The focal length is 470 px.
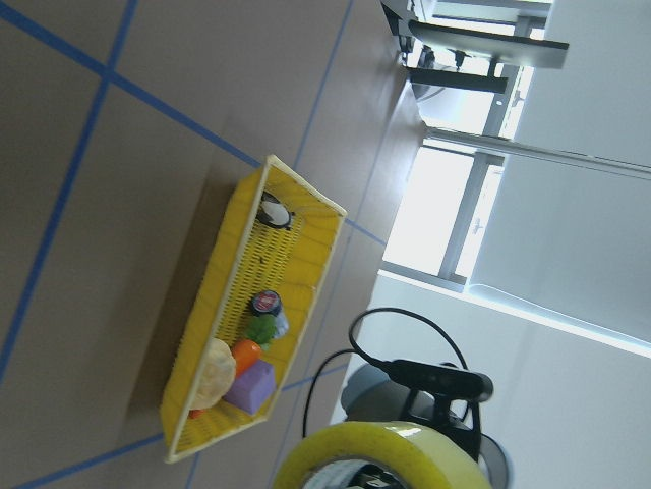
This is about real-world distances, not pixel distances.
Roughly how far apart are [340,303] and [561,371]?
2.741 feet

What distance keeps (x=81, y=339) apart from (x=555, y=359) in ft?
4.926

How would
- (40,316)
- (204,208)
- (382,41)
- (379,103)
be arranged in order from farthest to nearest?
(379,103) > (382,41) > (204,208) > (40,316)

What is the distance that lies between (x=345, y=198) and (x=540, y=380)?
3.219ft

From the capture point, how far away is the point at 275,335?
0.820 metres

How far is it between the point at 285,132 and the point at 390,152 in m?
0.572

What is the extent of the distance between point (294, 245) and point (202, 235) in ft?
0.860

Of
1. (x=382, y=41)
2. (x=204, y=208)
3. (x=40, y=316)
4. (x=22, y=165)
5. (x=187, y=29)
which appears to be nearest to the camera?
(x=22, y=165)

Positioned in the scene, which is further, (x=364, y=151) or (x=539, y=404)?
(x=539, y=404)

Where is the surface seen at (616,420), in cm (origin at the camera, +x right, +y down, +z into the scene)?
(92.4, 55.0, 149.0)

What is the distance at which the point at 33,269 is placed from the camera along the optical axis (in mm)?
419

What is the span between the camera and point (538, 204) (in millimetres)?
1739

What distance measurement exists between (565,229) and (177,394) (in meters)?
1.531

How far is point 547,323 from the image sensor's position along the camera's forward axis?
1.596 metres

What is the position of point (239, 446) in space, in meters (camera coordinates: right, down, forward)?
(-0.172, 0.399, 0.941)

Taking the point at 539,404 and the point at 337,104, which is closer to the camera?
the point at 337,104

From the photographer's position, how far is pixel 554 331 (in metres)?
1.576

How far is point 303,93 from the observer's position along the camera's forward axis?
0.816m

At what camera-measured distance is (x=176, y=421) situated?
2.008ft

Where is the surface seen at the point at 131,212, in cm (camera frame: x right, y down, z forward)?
(-21.2, -3.7, 51.5)

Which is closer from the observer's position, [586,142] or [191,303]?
[191,303]

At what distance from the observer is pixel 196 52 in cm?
54.0

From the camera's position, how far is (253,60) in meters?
0.651
